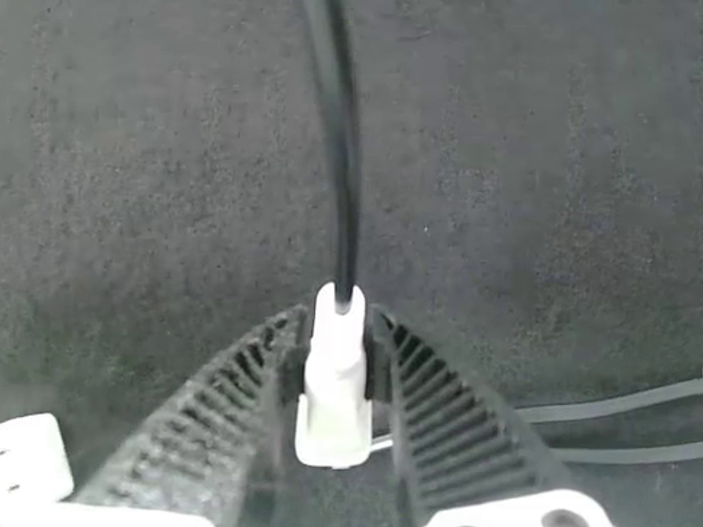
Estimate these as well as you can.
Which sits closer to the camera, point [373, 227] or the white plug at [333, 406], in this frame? the white plug at [333, 406]
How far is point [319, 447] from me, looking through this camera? 0.129 meters
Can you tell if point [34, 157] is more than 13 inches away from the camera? no
